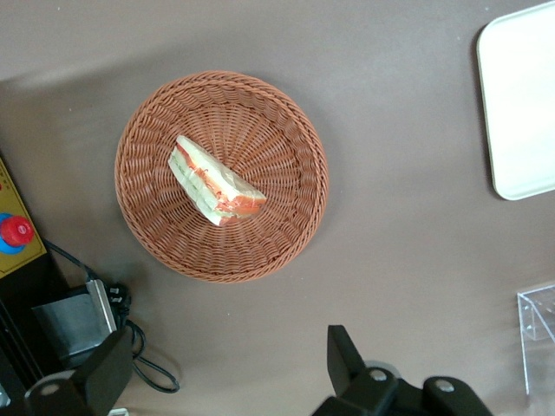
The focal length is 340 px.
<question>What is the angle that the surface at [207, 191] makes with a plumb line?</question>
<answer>45 deg.</answer>
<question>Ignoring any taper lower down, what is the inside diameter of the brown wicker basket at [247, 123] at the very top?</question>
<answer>275 millimeters.</answer>
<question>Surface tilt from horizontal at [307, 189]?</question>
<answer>59 deg.</answer>
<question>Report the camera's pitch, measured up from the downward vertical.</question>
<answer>14 deg.</answer>
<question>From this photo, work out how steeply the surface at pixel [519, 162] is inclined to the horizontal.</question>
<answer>0 deg.</answer>
